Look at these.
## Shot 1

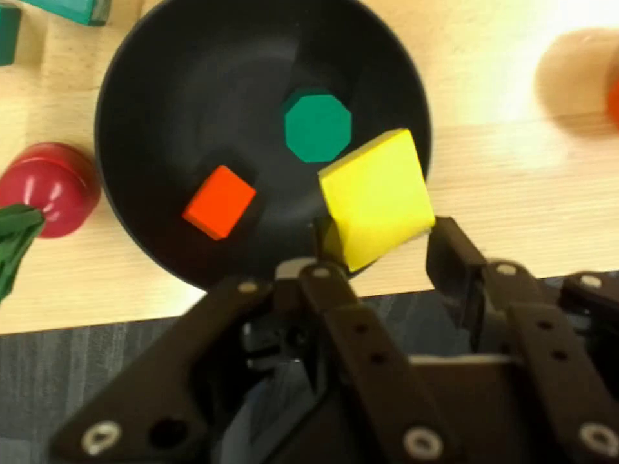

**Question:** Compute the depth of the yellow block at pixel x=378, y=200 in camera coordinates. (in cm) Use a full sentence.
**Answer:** Looking through the camera, the yellow block at pixel x=378, y=200 is about 16 cm away.

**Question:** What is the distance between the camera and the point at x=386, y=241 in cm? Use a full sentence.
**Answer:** Along the camera's viewing axis, the point at x=386, y=241 is 17 cm out.

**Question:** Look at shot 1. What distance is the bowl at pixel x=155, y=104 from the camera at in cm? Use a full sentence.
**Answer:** The bowl at pixel x=155, y=104 lies at roughly 27 cm from the camera.

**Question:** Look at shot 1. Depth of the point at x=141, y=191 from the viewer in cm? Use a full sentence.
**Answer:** In camera coordinates, the point at x=141, y=191 has a depth of 27 cm.

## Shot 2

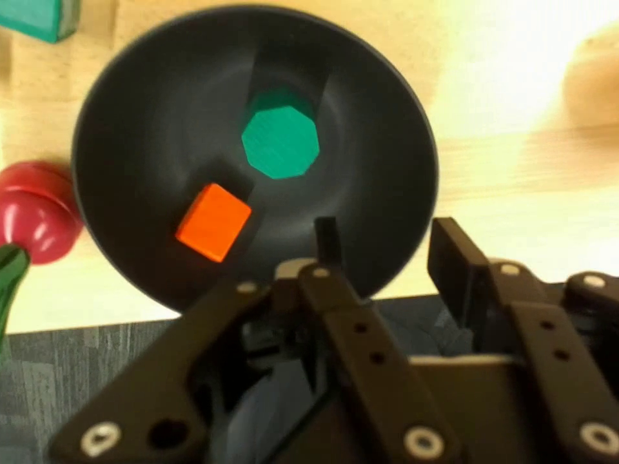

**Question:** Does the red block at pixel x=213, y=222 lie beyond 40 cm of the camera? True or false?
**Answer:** false

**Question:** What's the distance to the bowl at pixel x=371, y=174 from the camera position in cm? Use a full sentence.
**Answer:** The estimated depth of the bowl at pixel x=371, y=174 from the camera is 27 cm.

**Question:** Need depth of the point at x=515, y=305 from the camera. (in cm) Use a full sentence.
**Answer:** Relative to the camera, the point at x=515, y=305 sits at a depth of 10 cm.

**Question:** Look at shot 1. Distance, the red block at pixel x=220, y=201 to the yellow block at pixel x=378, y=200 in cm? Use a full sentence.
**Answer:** The red block at pixel x=220, y=201 and the yellow block at pixel x=378, y=200 sit about 15 cm from each other.

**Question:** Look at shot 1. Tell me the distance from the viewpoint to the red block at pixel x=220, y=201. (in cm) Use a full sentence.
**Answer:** The range from the camera to the red block at pixel x=220, y=201 is 29 cm.

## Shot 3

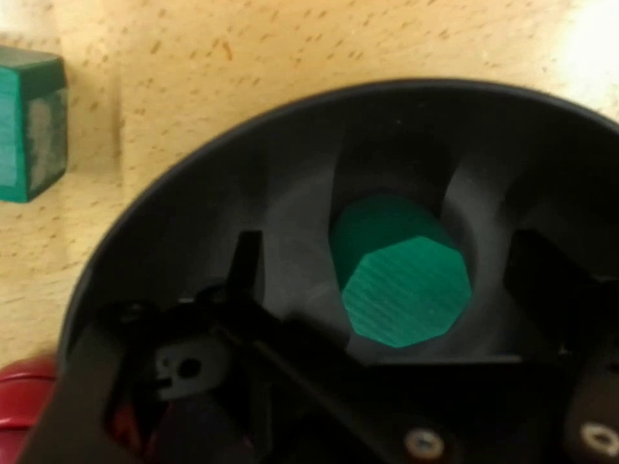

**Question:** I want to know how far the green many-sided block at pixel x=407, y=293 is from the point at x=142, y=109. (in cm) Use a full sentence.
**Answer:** The real-world distance between the green many-sided block at pixel x=407, y=293 and the point at x=142, y=109 is approximately 10 cm.

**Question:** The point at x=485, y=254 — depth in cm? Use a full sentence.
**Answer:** Seen from the camera, the point at x=485, y=254 lies at a depth of 18 cm.

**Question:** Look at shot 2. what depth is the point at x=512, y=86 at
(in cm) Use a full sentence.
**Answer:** The camera's distance to the point at x=512, y=86 comes out to 27 cm.

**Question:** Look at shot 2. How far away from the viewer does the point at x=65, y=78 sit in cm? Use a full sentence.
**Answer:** The point at x=65, y=78 lies at roughly 25 cm from the camera.

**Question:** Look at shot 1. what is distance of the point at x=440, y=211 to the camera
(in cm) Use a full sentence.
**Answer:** Looking through the camera, the point at x=440, y=211 is about 33 cm away.

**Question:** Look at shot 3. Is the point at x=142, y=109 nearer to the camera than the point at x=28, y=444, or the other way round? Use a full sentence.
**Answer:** Measured from the camera, the closer of the point at x=28, y=444 and the point at x=142, y=109 is the point at x=28, y=444.

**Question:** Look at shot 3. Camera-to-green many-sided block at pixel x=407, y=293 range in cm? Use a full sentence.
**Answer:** Seen from the camera, the green many-sided block at pixel x=407, y=293 lies at a depth of 14 cm.

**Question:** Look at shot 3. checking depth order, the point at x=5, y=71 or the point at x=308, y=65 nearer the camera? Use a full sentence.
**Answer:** From the camera's viewpoint, the closer of the point at x=5, y=71 and the point at x=308, y=65 is the point at x=5, y=71.

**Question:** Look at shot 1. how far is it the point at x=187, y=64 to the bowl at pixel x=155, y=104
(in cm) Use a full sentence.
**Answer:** The straight-line distance between the point at x=187, y=64 and the bowl at pixel x=155, y=104 is 3 cm.

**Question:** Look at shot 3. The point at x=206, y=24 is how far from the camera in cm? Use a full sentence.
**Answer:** The depth of the point at x=206, y=24 is 14 cm.

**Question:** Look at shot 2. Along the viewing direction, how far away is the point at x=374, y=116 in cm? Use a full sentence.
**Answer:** The point at x=374, y=116 lies at roughly 25 cm from the camera.

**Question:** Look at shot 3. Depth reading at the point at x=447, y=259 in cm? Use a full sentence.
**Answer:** The estimated depth of the point at x=447, y=259 from the camera is 13 cm.

